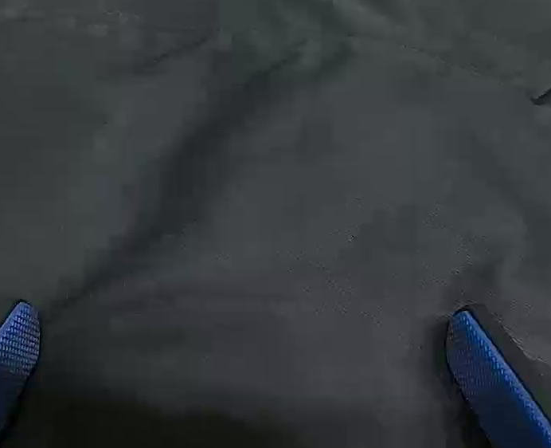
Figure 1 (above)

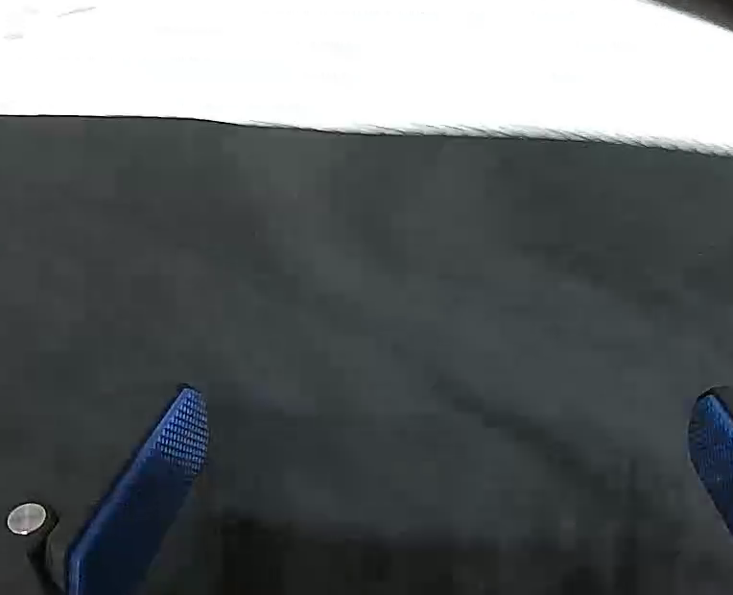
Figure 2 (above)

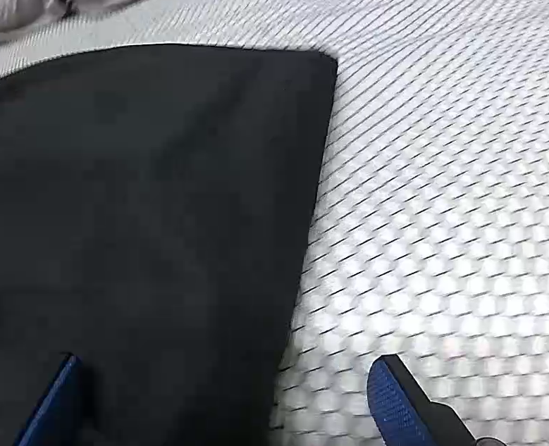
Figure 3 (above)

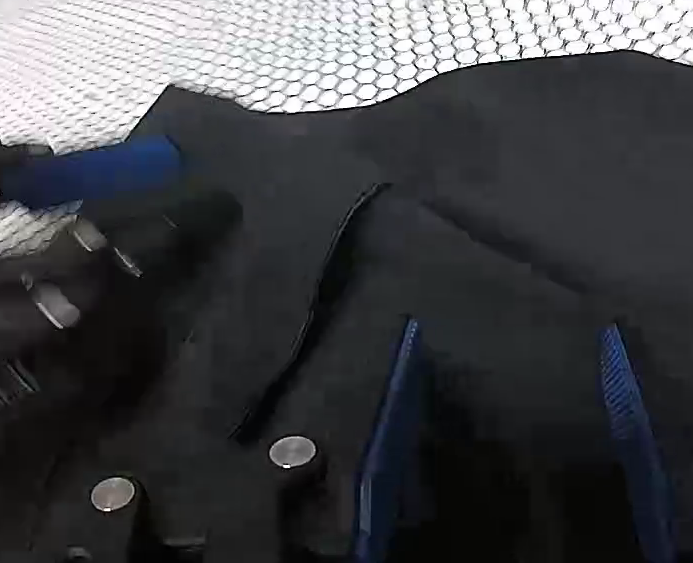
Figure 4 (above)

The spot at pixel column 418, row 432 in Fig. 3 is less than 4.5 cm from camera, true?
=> no
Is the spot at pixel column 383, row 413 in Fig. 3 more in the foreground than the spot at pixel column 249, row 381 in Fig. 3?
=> yes
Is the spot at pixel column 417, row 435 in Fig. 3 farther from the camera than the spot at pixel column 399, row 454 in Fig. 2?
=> no
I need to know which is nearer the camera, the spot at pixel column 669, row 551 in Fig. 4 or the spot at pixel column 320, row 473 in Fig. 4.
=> the spot at pixel column 669, row 551 in Fig. 4
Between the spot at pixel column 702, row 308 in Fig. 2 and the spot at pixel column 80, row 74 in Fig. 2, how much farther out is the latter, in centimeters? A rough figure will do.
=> ~12 cm
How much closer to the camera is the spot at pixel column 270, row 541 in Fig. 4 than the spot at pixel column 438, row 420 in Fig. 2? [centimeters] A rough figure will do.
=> 9 cm
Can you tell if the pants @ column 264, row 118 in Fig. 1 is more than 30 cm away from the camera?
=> no
